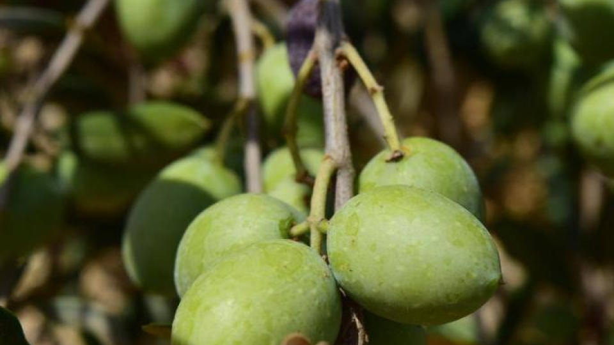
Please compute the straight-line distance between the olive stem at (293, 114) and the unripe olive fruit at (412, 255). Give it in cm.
4.9
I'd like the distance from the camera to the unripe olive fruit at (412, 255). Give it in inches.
7.4
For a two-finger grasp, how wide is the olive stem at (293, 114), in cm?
0.2
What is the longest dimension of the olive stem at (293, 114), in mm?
21
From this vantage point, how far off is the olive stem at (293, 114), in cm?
22.8
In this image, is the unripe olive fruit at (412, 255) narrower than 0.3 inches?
No
